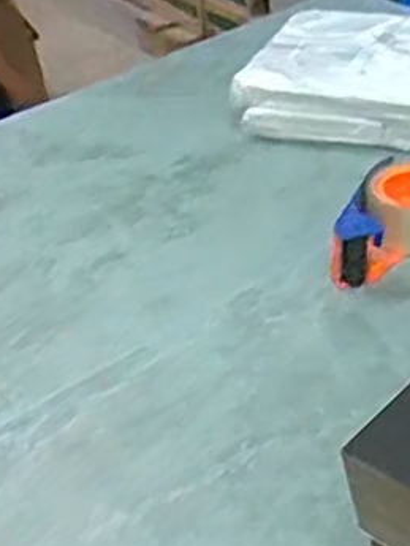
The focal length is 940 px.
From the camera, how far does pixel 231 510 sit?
0.671 m

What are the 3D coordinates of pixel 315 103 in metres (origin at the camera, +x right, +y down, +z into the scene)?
(0.125, -0.190, 1.048)

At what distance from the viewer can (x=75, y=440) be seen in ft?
2.446

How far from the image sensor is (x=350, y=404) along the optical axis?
0.740 meters

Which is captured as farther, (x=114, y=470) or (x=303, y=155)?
(x=303, y=155)

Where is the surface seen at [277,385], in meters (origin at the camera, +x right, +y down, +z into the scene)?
(0.061, 0.094, 0.780)

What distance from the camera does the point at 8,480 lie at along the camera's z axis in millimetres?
718

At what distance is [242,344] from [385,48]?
0.452m

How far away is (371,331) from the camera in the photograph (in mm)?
804

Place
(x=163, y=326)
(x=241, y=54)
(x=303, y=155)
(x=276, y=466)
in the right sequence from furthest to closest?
(x=241, y=54) → (x=303, y=155) → (x=163, y=326) → (x=276, y=466)

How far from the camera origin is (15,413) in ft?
2.545

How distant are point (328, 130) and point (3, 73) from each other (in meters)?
1.472

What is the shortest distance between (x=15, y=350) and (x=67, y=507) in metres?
0.198

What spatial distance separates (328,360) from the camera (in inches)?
31.15

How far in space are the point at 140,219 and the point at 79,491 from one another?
397 mm

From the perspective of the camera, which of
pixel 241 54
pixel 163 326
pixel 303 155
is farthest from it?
pixel 241 54

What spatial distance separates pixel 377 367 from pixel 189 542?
0.219m

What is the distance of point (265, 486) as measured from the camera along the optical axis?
687 millimetres

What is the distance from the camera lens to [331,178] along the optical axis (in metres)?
1.041

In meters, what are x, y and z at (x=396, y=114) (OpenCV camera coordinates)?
(0.209, -0.173, 1.013)

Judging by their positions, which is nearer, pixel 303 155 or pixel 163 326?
pixel 163 326

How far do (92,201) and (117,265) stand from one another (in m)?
0.105

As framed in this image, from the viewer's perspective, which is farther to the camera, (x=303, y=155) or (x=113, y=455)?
(x=303, y=155)
